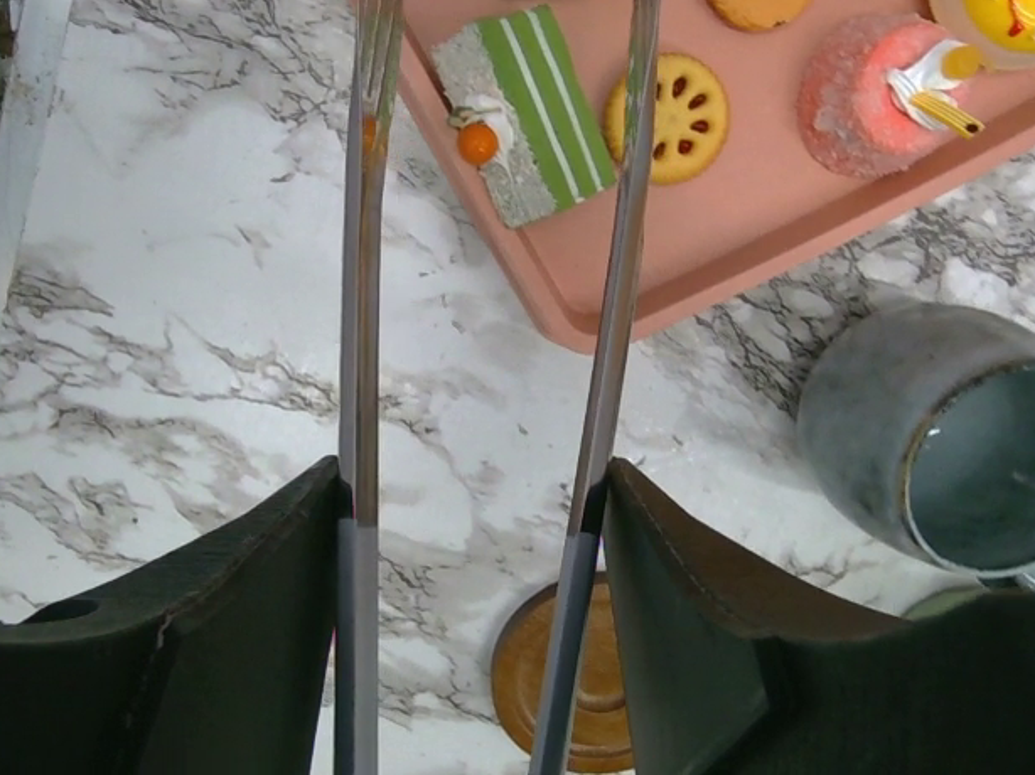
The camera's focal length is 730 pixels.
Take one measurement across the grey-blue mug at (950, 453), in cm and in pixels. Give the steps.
Actual size ≈ 8.7 cm
Edges: (895, 548), (1023, 328)
Size in pixels = √((1023 − 895)² + (548 − 328)²) = 255 px
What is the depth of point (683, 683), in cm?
8.2
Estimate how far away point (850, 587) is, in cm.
35.5
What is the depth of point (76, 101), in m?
0.276
